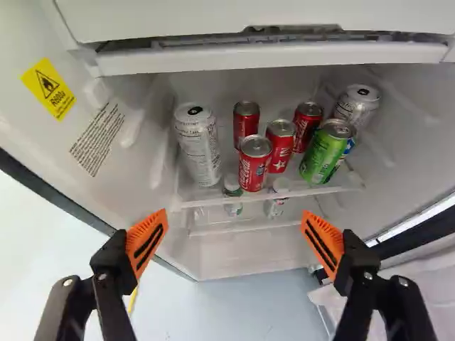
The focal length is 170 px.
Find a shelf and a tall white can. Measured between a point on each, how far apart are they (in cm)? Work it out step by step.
Shelf: at (269, 195), depth ≈ 34.1 cm
Tall white can: at (198, 145), depth ≈ 26.6 cm
Difference across the image ≈ 15.2 cm
Depth difference = 34.1 - 26.6 = 7.5 cm
Total distance = sqrt(difference across the image^2 + depth difference^2) = sqrt(15.2^2 + 7.5^2) = 16.9 cm
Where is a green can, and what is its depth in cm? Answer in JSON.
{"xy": [325, 152], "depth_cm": 28.4}
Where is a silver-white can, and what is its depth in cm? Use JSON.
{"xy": [357, 105], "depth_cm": 27.2}
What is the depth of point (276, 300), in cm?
54.6
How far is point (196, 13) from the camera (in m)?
0.117
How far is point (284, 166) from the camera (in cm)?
35.6
